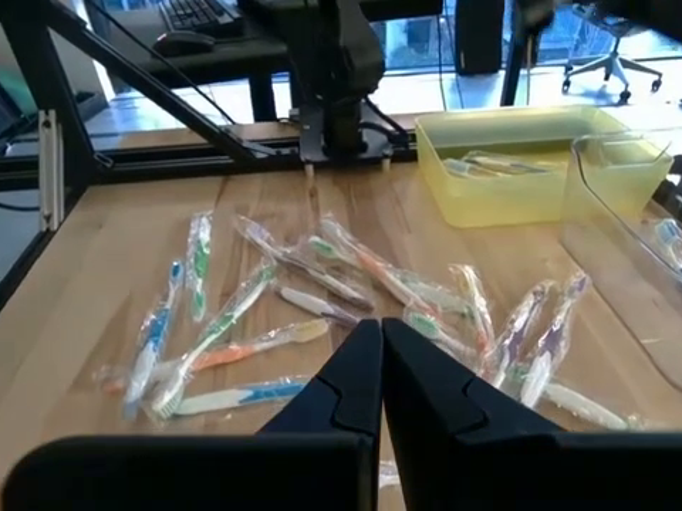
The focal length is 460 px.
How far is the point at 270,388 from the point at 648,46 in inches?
168.79

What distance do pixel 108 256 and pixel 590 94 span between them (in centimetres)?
345.7

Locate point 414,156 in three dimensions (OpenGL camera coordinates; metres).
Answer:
(0.104, 0.140, -0.652)

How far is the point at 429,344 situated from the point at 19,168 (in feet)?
2.444

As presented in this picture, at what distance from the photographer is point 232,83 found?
0.973 meters

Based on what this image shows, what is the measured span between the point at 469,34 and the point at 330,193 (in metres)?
3.195

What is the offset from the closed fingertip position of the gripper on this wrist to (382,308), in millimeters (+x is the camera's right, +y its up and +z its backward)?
(27, -30, -310)

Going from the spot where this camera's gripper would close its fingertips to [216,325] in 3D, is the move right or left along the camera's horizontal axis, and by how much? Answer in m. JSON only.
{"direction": "left", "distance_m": 0.118}

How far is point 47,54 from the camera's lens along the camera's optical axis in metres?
0.527

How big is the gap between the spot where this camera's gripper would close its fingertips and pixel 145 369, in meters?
0.307

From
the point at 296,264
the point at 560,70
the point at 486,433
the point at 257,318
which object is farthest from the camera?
the point at 560,70

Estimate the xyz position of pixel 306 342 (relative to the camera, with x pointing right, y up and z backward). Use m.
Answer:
(-0.029, -0.074, -0.389)

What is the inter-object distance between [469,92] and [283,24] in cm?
255.0

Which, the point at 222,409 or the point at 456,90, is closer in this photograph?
the point at 222,409

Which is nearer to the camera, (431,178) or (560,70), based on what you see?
(431,178)

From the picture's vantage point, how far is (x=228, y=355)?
37.6 centimetres

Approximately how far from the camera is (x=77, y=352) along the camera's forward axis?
0.389 meters

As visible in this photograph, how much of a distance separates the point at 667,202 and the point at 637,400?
0.310 m

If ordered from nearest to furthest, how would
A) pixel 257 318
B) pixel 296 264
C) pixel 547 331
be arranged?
1. pixel 547 331
2. pixel 257 318
3. pixel 296 264

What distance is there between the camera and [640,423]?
1.045ft

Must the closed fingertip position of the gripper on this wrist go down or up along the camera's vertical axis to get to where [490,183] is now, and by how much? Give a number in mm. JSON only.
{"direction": "up", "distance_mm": 93}

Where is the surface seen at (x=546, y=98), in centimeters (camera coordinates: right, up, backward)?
(138.6, 106.0, -308.2)

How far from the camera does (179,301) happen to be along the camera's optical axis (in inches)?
16.99

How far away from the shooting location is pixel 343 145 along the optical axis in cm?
63.0

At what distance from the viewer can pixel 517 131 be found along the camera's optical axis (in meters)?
0.646

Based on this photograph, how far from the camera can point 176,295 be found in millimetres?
436

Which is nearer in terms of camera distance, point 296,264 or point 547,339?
point 547,339
